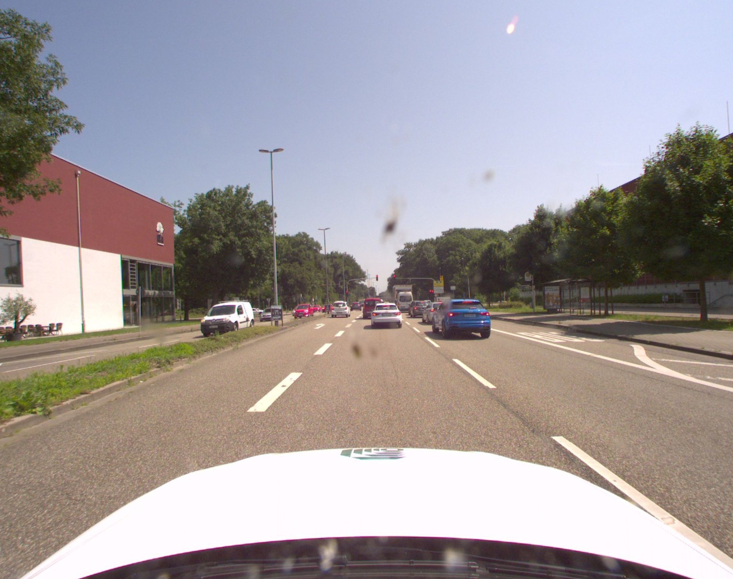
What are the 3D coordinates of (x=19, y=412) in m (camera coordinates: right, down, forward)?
(-4.57, 1.61, 5.05)

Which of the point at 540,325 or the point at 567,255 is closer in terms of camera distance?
the point at 540,325

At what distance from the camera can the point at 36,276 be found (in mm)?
29147

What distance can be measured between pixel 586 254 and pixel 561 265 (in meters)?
1.52

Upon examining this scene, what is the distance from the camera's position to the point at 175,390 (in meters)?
6.84

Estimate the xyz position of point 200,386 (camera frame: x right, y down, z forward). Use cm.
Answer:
(-314, 181, 728)

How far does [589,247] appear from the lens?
78.3 ft

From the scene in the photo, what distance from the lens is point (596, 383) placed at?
691 cm

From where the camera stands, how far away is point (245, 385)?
7.22 m

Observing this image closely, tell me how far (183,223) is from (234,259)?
6.21 m

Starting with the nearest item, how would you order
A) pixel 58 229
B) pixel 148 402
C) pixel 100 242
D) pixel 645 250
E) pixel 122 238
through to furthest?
pixel 148 402 < pixel 645 250 < pixel 58 229 < pixel 100 242 < pixel 122 238

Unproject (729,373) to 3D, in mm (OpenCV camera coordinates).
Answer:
(7299, 1676, 7741)

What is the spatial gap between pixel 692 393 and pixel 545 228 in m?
26.9

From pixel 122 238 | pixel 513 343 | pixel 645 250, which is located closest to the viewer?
pixel 513 343

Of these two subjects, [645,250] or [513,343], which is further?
[645,250]

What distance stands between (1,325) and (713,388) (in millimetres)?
31738

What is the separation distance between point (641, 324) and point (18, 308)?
3398cm

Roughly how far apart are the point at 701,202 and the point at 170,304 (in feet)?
197

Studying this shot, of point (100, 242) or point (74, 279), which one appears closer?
point (74, 279)

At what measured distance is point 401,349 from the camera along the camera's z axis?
40.0ft

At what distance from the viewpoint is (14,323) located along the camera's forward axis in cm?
2323

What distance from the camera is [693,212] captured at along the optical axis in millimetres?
15244

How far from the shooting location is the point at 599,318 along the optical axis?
2188 cm
